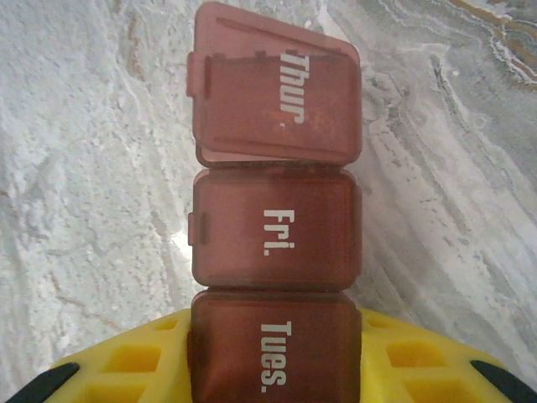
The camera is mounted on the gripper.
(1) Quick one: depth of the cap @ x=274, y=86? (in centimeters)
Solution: Approximately 7.4cm.
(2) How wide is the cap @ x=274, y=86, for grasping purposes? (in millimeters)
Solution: I'd estimate 40mm.
